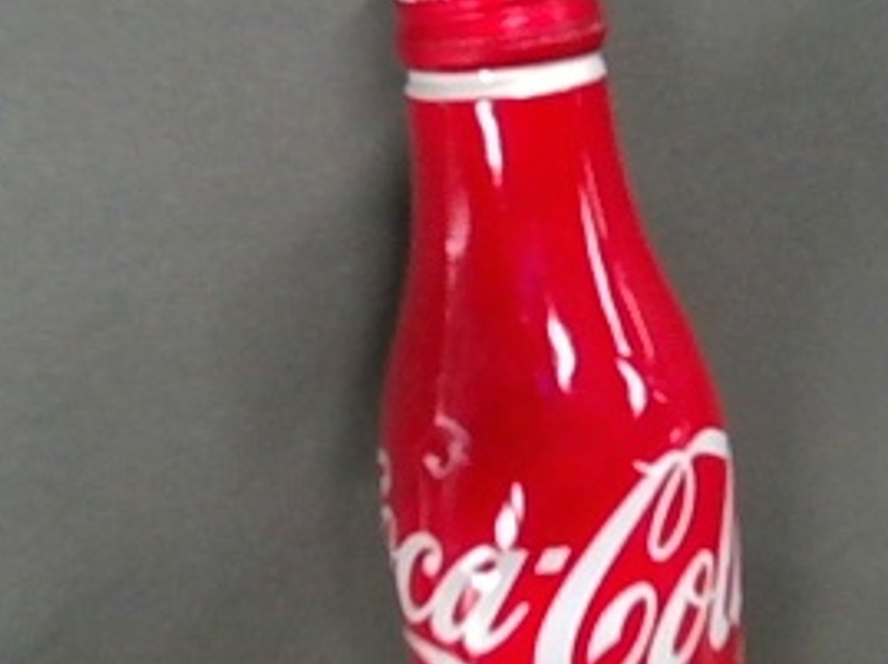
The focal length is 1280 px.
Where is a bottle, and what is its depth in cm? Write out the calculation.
Position in the image: (559, 526)
Opposite edges: (380, 511), (729, 478)
Apparent size = √((729 - 380)² + (511 - 478)²) = 351 px
Actual size ≈ 4.7 cm
Depth = focal length × actual size / apparent size = 1280 × 4.7 / 351 = 17.1 cm
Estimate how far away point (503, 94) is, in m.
0.156
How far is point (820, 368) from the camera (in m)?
0.214
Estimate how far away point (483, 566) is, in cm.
16.1
